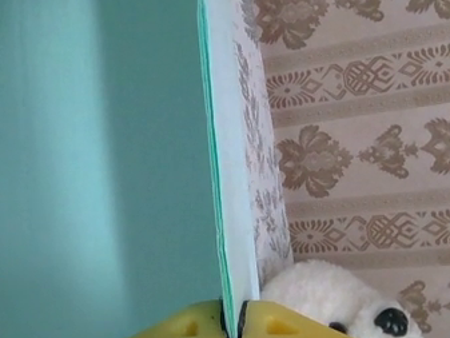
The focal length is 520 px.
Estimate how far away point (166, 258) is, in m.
0.17
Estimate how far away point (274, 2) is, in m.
0.50
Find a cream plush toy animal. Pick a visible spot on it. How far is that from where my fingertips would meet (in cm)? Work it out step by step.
Where the fingertips would meet: pixel (232, 326), depth ≈ 9.3 cm
Cream plush toy animal: pixel (318, 289), depth ≈ 34.1 cm
Forward = object depth − fingertip depth = 34.1 − 9.3 = 24.8 cm
Right of the fingertips ≈ 6.0 cm
Down from the fingertips ≈ 7.0 cm
Distance = √(forward² + right² + down²) = √(24.8² + 6.0² + 7.0²) = 26.5 cm
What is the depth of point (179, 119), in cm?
17.4
